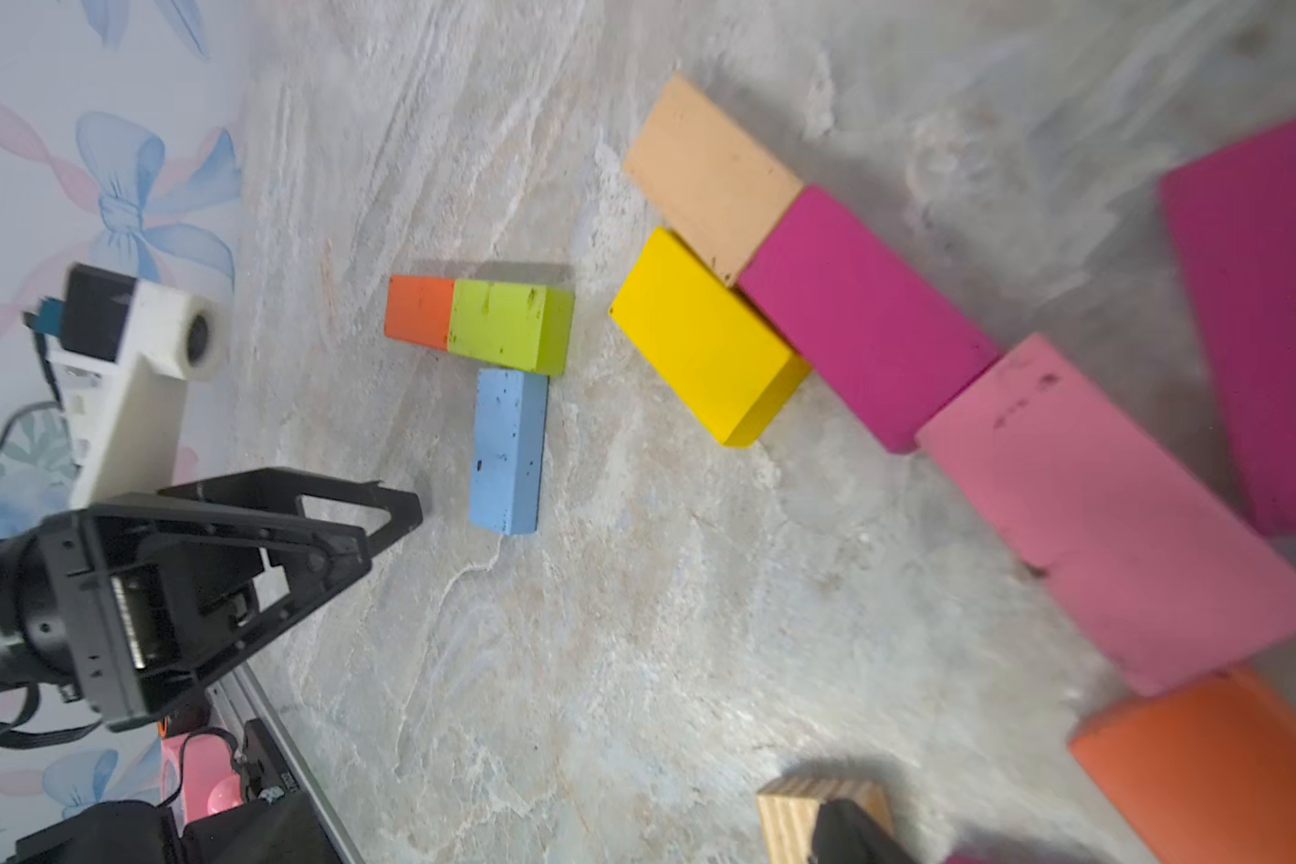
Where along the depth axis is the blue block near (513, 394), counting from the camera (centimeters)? Roughly 23.8 cm.
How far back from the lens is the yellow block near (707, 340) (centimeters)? Roughly 17.7 cm.
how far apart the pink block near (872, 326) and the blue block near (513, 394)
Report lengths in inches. Roughly 5.2 in.
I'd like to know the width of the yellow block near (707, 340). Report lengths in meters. Roughly 0.031 m.
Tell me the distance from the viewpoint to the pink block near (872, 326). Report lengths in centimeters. Roughly 14.4 cm.
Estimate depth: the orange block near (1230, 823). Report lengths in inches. Roughly 4.0 in.
